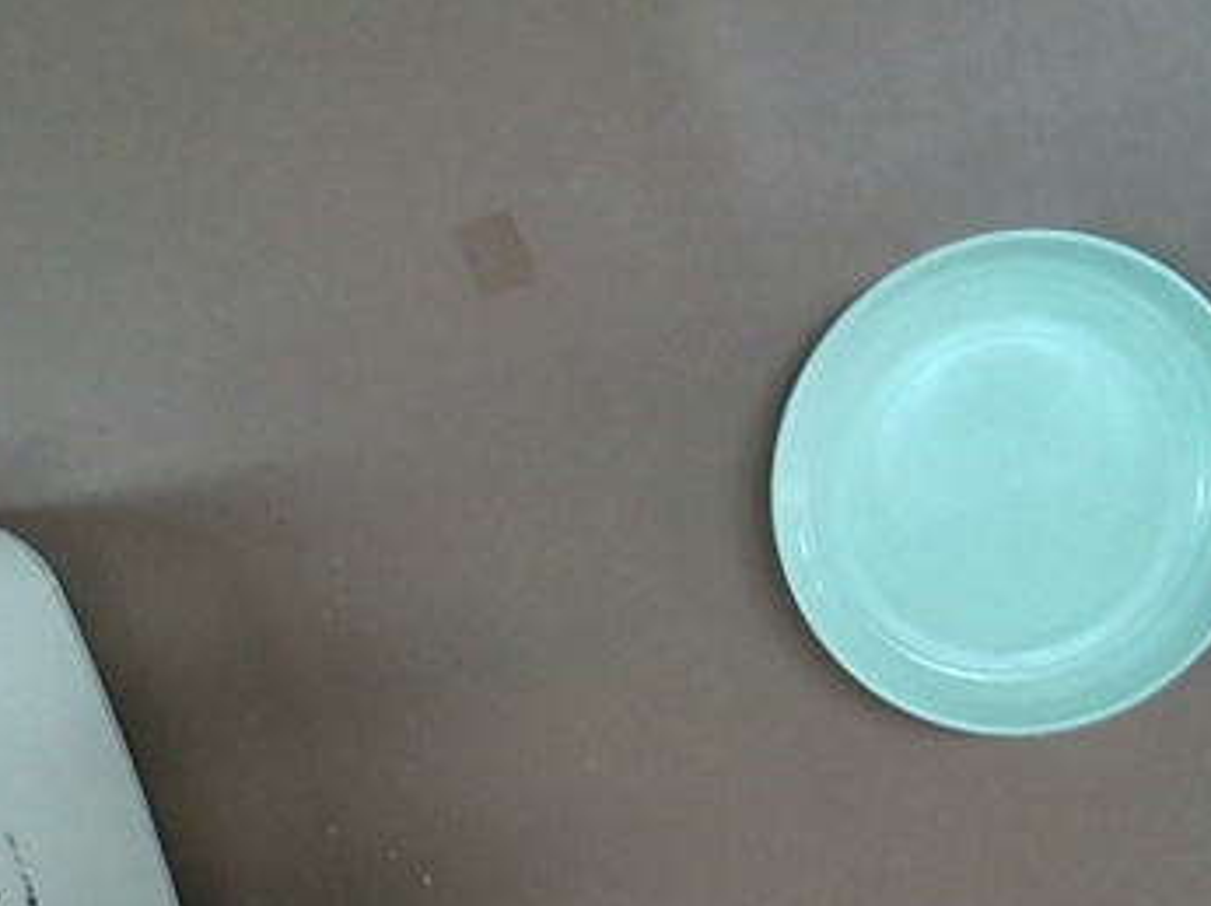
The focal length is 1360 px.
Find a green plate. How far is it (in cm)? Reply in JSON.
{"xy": [1023, 477], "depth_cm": 55.0}
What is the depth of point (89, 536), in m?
0.561
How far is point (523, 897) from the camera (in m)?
0.589
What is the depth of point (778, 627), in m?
0.567
